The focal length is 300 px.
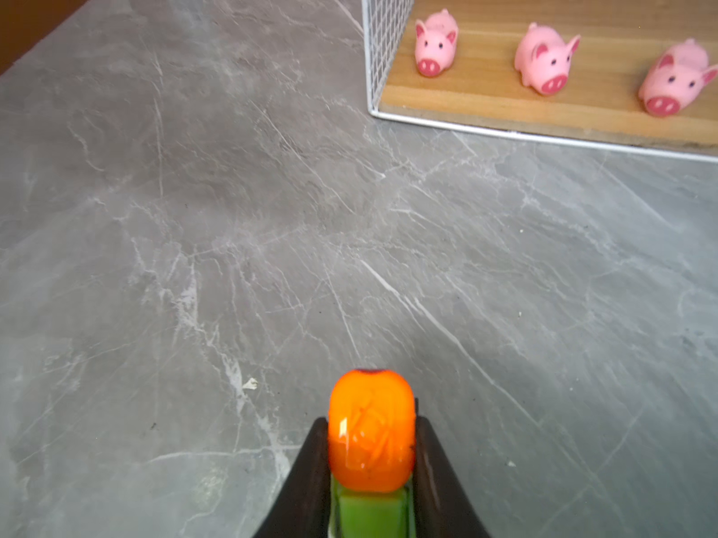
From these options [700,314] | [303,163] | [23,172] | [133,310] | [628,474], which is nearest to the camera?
[628,474]

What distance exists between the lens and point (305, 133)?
246 mm

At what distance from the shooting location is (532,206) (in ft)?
0.640

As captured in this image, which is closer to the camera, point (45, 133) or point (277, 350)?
point (277, 350)

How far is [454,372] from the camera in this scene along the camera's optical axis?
0.160 metres

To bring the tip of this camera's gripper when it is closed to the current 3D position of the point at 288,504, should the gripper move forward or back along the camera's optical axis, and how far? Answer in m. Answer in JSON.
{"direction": "back", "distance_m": 0.031}

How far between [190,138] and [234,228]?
10.5 cm

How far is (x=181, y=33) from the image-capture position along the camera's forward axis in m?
0.330

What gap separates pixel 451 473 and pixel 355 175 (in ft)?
0.618

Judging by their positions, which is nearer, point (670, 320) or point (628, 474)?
point (628, 474)

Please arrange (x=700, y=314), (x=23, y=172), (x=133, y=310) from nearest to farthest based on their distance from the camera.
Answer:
(x=700, y=314), (x=133, y=310), (x=23, y=172)

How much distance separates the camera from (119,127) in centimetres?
27.5

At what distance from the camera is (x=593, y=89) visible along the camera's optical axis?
0.213 meters

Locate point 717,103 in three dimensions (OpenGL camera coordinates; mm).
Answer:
(248, 107, -195)

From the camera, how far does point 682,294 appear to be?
16.2cm

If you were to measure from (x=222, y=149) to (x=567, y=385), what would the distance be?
0.920 ft

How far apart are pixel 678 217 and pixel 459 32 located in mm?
215

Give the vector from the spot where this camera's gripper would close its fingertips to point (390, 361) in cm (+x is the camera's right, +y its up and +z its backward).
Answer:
(1.4, 0.0, -7.1)

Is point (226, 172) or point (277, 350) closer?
point (277, 350)

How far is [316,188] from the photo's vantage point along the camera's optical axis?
221mm

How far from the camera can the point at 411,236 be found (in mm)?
196

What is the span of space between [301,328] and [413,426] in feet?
0.351

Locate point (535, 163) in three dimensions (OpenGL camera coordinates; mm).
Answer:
(126, 71, -209)

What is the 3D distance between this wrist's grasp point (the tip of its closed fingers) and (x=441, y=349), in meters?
0.082

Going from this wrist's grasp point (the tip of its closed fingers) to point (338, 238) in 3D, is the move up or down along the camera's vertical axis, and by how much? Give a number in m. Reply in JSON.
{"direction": "up", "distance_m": 0.067}

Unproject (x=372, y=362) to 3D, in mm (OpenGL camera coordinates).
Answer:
(7, -48, -167)

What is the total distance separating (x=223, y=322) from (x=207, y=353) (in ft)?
0.059
